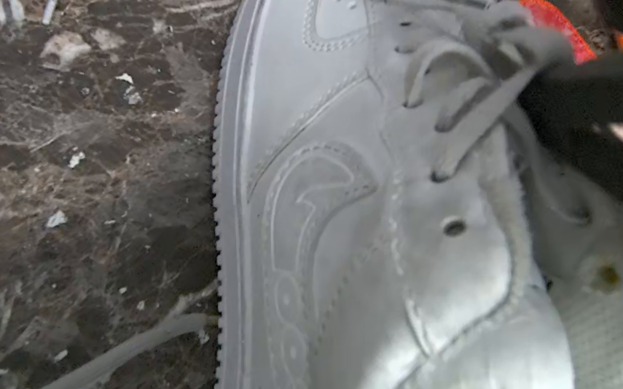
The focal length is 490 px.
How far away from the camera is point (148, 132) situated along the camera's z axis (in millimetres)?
181

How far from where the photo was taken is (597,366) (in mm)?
96

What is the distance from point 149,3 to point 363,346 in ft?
0.54

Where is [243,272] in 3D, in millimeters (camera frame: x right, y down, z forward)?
(-19, 20, 142)

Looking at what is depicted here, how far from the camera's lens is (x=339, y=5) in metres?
0.16

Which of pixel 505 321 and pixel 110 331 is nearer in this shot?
pixel 505 321

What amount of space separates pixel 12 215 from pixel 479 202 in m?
0.14

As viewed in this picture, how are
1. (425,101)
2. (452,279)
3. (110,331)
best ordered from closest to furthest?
1. (452,279)
2. (425,101)
3. (110,331)

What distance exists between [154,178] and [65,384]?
2.60 inches

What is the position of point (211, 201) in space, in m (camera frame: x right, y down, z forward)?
(-0.036, 0.002, 0.182)

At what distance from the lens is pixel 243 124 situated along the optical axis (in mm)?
156

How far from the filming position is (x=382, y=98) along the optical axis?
0.12 meters

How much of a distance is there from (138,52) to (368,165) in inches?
4.70

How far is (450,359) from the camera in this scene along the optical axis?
80 mm

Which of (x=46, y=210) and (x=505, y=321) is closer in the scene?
(x=505, y=321)

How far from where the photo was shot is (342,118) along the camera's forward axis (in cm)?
12.7

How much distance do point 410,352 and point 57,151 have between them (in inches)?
5.53

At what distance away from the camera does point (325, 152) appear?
0.12 m

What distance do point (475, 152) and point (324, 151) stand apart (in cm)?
4.1

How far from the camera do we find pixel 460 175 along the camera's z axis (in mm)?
91

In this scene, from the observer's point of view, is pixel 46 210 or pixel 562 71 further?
pixel 46 210

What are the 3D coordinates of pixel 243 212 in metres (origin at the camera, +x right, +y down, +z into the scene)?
(-0.020, 0.004, 0.147)

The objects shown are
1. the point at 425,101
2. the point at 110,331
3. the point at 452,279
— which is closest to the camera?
the point at 452,279
